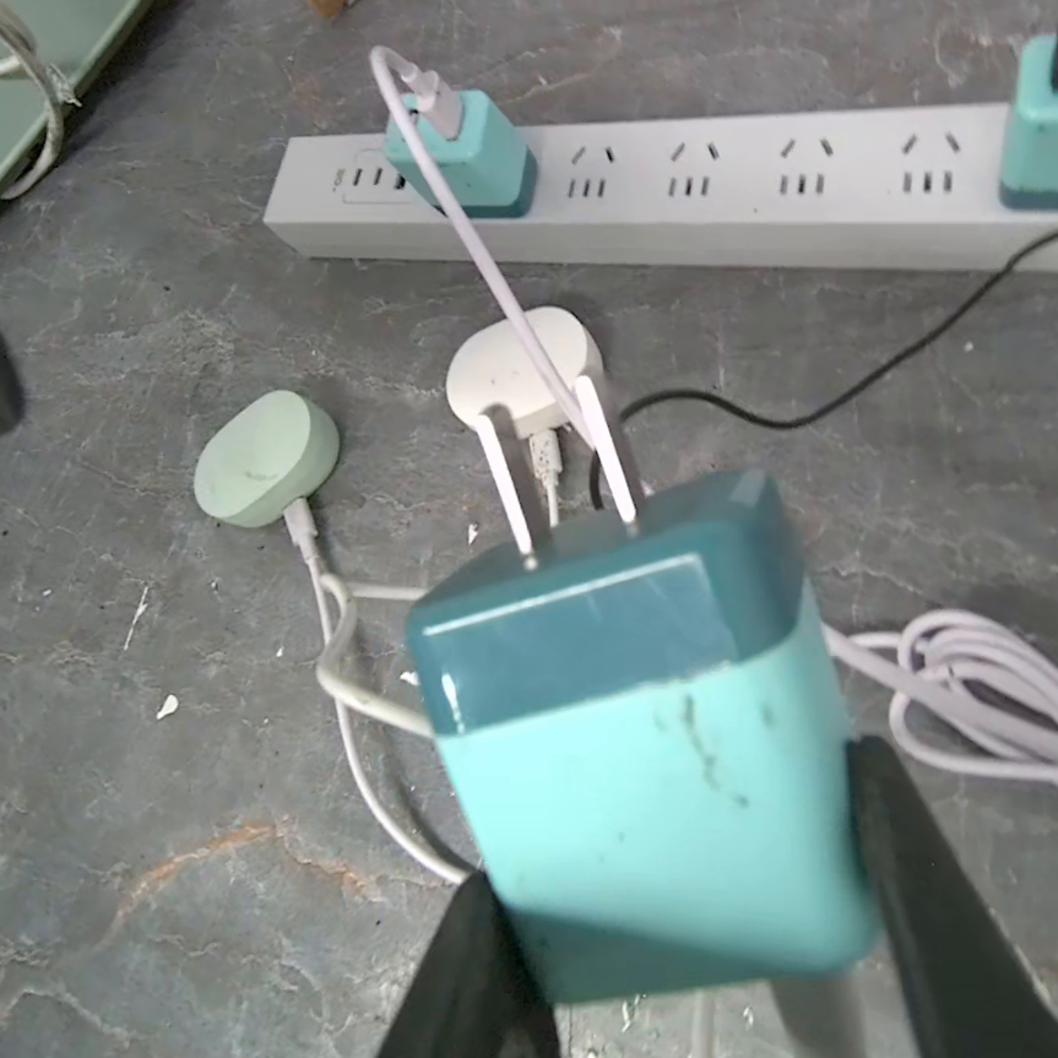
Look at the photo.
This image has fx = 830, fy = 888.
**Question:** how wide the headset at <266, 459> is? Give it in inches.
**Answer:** 2.4 inches

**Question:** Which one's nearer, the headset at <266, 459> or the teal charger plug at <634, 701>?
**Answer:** The teal charger plug

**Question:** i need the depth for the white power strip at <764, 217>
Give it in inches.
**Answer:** 12.0 inches

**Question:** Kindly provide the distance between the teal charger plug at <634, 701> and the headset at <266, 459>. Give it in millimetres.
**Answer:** 295 millimetres

